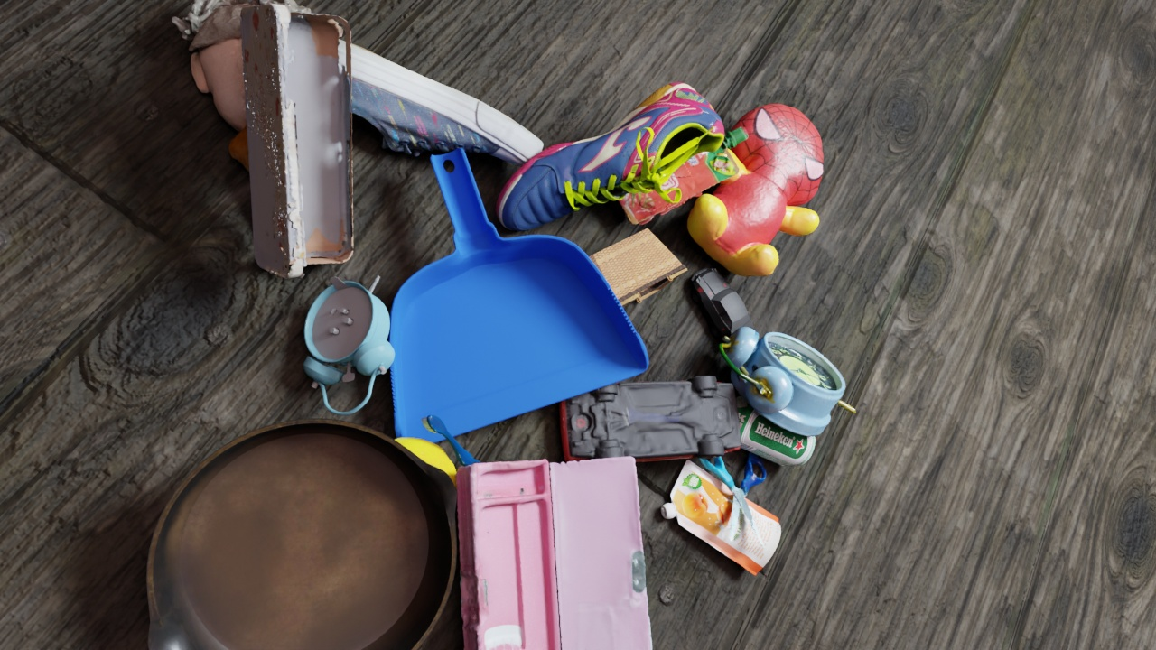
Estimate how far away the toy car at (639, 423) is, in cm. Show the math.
Edge pixels: (561, 427), (738, 412)
Actual span across the view ≈ 17.9 cm
Span in pixels = √((738 − 561)² + (427 − 412)²) = 178 px
Focal length ≈ 830 px
Depth = focal length × actual span ÷ span in pixels = 830 × 17.9 ÷ 178 = 83.5 cm
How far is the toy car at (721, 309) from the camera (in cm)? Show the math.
Edge pixels: (700, 269), (730, 336)
Actual span across the view ≈ 8.2 cm
Span in pixels = √((730 − 700)² + (336 − 269)²) = 73 px
Depth = focal length × actual span ÷ span in pixels = 830 × 8.2 ÷ 73 = 93.2 cm
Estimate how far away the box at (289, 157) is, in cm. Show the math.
Edge pixels: (284, 5), (288, 277)
Actual span across the view ≈ 23.4 cm
Span in pixels = √((288 − 284)² + (277 − 5)²) = 272 px
Depth = focal length × actual span ÷ span in pixels = 830 × 23.4 ÷ 272 = 71.4 cm
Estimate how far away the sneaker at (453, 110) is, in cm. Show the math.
Edge pixels: (351, 64), (542, 149)
Actual span across the view ≈ 20.6 cm
Span in pixels = √((542 − 351)² + (149 − 64)²) = 209 px
Depth = focal length × actual span ÷ span in pixels = 830 × 20.6 ÷ 209 = 81.8 cm
